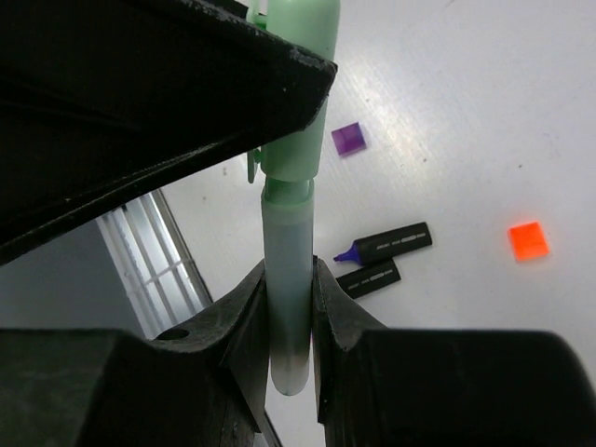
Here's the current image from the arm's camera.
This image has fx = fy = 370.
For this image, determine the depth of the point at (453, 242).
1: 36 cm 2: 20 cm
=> 1: 36 cm
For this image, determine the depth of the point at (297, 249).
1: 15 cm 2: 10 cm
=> 2: 10 cm
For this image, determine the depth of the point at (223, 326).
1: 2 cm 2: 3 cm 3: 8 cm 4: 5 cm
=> 3: 8 cm
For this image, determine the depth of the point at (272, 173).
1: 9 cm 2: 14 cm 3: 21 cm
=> 1: 9 cm
